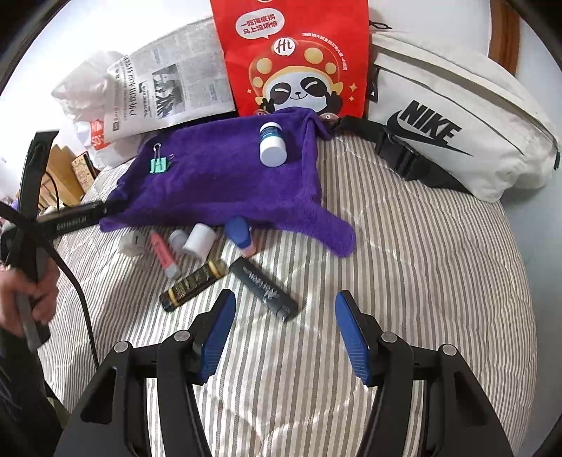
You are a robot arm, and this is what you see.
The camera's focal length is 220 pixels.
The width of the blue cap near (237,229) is 0.022 metres.
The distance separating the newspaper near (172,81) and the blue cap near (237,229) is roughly 0.335 metres.
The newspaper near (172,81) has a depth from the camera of 0.280 metres.
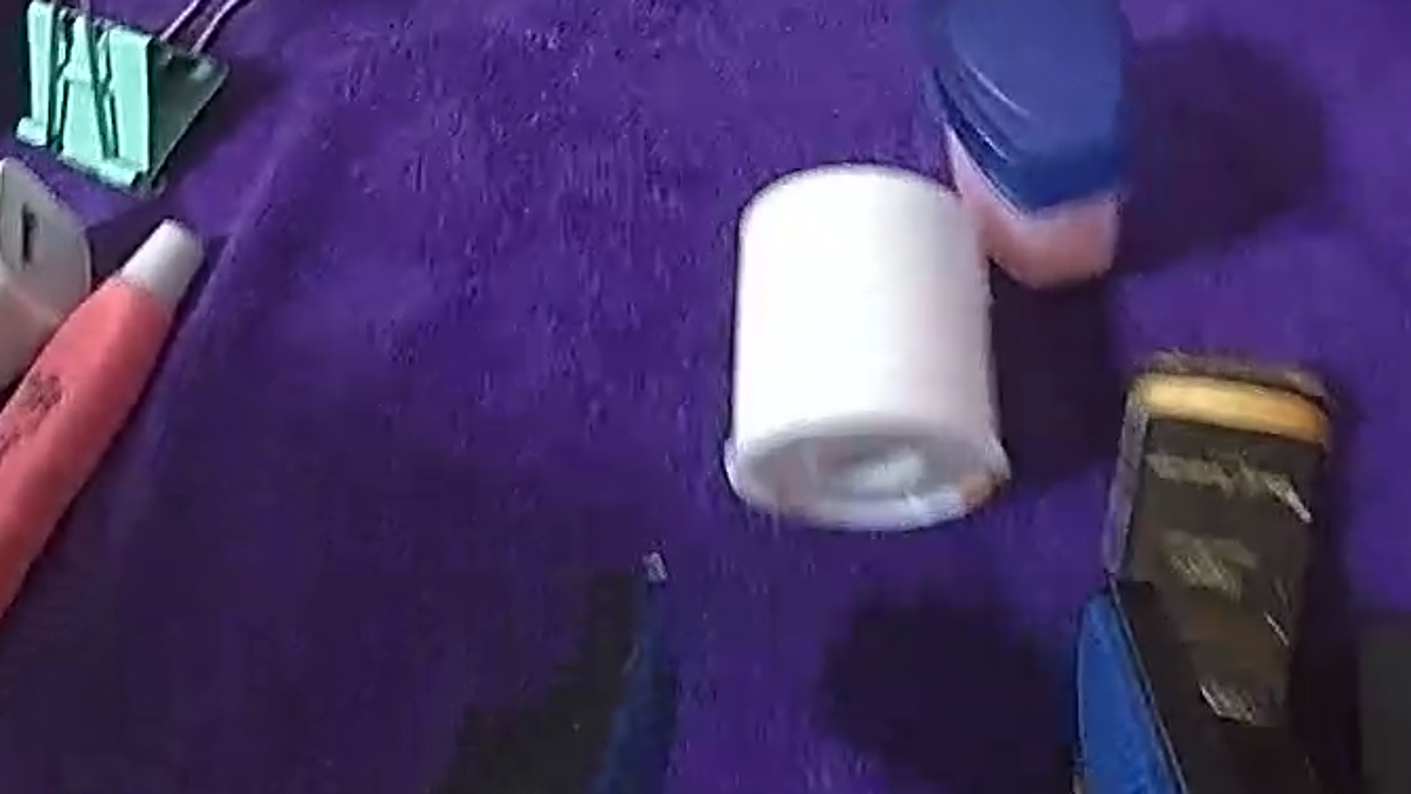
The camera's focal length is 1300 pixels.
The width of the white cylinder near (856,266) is 0.027 metres.
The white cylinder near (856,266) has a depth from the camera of 0.138 metres.
